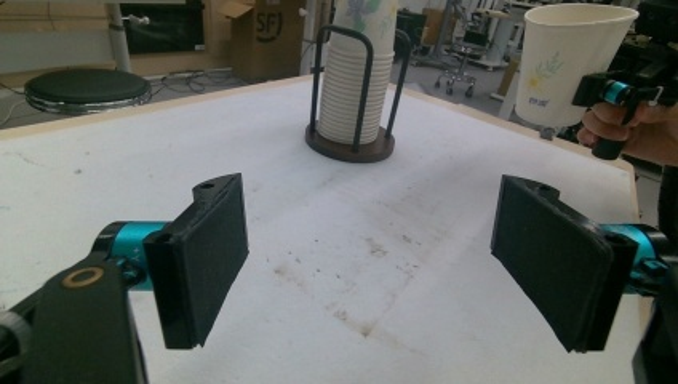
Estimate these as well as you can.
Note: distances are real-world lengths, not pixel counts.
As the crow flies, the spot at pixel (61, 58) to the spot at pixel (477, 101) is 306.7 cm.
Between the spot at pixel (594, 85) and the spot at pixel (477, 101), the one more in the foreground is the spot at pixel (594, 85).
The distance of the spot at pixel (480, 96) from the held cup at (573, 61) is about 346.1 cm.
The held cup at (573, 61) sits 25.5 cm from the camera.
